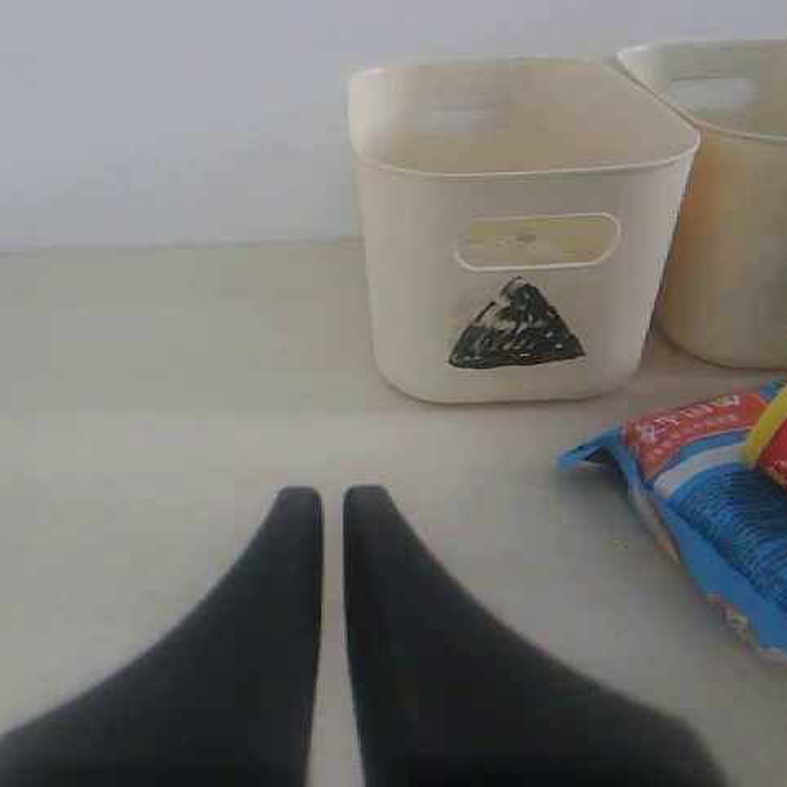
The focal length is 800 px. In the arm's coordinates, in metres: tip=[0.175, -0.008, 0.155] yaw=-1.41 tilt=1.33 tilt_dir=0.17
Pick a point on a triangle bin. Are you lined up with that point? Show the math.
Triangle bin: at (520, 246)
Spot straight below the gripper: below the picture
Gap right in the picture: about 0.106 m
Gap up in the picture: about 0.363 m
Picture right, in the arm's axes = (cos(yaw), sin(yaw)) = (cos(-1.41), sin(-1.41)) = (0.160, -0.987)
Picture up, in the arm's axes = (-sin(yaw), cos(yaw)) = (0.987, 0.160)
Move = gap right * picture right + gap up * picture up = 0.106 * (0.160, -0.987) + 0.363 * (0.987, 0.160) = (0.375, -0.047) m
Target = tip + move = (0.175, -0.008) + (0.375, -0.047) = (0.550, -0.055) m
Length of the move = sqrt(0.375^2 + (-0.047)^2) = 0.378 m
Lined up (within 0.02 m)? 0.378 >= 0.02, so no
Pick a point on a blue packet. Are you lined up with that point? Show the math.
Blue packet: at (733, 525)
Spot straight below the gripper: below the picture
Gap right in the picture: about 0.147 m
Gap up in the picture: about 0.140 m
Picture right, in the arm's axes = (cos(yaw), sin(yaw)) = (cos(-1.41), sin(-1.41)) = (0.160, -0.987)
Picture up, in the arm's axes = (-sin(yaw), cos(yaw)) = (0.987, 0.160)
Move = gap right * picture right + gap up * picture up = 0.147 * (0.160, -0.987) + 0.140 * (0.987, 0.160) = (0.162, -0.123) m
Target = tip + move = (0.175, -0.008) + (0.162, -0.123) = (0.337, -0.131) m
Length of the move = sqrt(0.162^2 + (-0.123)^2) = 0.203 m
Lined up (within 0.02 m)? 0.203 >= 0.02, so no
